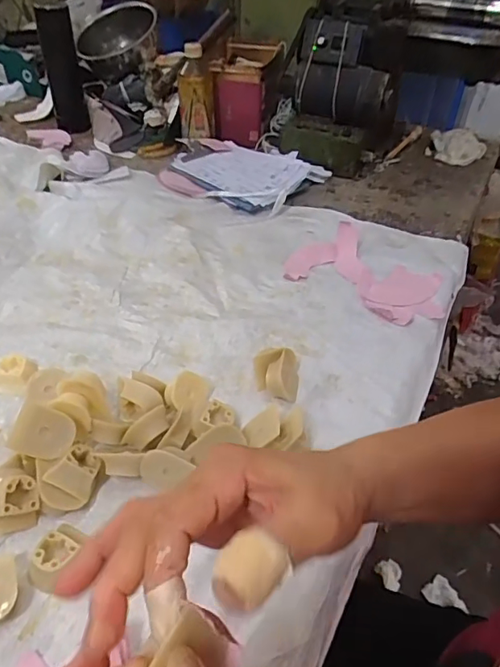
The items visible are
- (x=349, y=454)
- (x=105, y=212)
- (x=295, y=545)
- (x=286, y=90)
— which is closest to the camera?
(x=295, y=545)

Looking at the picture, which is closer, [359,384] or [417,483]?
[417,483]

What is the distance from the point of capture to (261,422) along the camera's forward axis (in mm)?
469

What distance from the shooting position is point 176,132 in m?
1.027

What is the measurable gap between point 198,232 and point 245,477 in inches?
22.70

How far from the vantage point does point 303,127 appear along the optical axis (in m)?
0.905

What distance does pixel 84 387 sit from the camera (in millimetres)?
457

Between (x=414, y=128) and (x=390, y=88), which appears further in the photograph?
(x=414, y=128)

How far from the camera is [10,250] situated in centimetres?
68.3

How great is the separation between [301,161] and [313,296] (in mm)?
329

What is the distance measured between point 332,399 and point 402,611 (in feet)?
0.732

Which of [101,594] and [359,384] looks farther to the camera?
[359,384]

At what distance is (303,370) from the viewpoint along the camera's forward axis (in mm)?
559

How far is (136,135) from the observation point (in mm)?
1014

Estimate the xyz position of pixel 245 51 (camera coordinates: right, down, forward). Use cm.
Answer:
(-0.8, -59.8, 109.6)

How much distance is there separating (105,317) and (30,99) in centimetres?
85.9

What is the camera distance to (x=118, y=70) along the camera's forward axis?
1.057 meters

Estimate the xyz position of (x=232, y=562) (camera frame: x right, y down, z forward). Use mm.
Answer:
(-6, 83, 181)

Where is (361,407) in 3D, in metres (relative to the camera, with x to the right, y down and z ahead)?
(0.115, 0.076, 0.520)

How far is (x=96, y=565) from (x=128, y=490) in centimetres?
21.2

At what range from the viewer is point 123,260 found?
2.306 feet

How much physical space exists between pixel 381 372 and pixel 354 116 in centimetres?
57.7

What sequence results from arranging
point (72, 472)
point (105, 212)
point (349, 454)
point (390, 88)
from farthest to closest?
point (390, 88), point (105, 212), point (72, 472), point (349, 454)
